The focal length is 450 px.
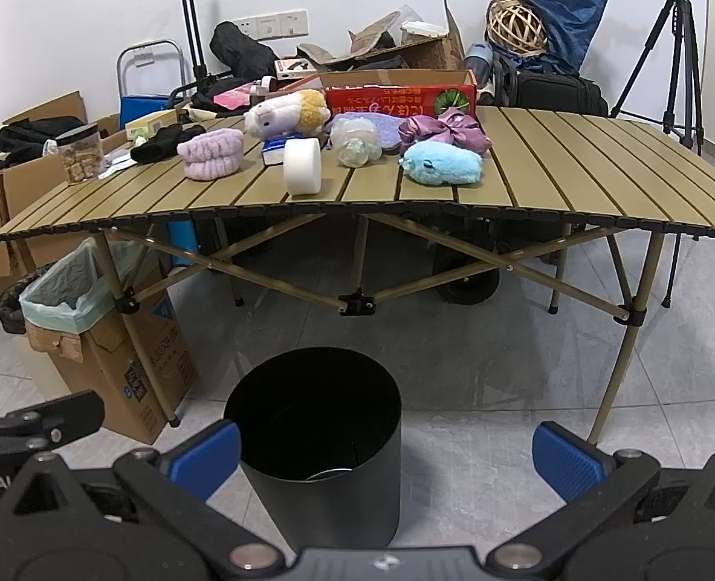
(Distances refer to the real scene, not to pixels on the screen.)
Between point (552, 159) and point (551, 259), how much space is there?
2.555 ft

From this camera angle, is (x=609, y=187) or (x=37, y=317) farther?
(x=37, y=317)

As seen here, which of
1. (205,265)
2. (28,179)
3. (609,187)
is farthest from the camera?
(28,179)

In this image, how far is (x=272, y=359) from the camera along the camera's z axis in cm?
59.3

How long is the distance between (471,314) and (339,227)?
2.043ft

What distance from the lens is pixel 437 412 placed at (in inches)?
32.93

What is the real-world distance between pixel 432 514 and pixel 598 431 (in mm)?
329

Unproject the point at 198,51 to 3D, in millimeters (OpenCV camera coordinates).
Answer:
(-497, -737, 1183)

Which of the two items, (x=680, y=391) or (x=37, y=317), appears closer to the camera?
(x=37, y=317)

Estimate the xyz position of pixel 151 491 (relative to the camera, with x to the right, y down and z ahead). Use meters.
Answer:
(-0.038, 0.036, 0.070)

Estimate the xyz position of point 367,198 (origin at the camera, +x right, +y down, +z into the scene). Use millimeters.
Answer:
(10, -94, 455)

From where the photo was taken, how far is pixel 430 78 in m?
0.871

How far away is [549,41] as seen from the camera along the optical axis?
3.488 feet

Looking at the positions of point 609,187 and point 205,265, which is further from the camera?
point 205,265

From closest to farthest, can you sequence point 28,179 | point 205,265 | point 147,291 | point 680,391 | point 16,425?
point 16,425 → point 205,265 → point 147,291 → point 680,391 → point 28,179

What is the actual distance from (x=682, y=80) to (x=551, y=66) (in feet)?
1.999

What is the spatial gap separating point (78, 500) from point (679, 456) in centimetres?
93.4

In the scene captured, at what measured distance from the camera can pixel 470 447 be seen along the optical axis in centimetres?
76.2

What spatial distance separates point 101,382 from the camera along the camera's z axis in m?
0.721

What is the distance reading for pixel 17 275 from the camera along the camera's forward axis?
126.2cm

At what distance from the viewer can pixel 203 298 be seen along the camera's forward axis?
1251mm

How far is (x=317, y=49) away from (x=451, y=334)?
2.691 ft

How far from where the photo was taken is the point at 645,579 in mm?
41
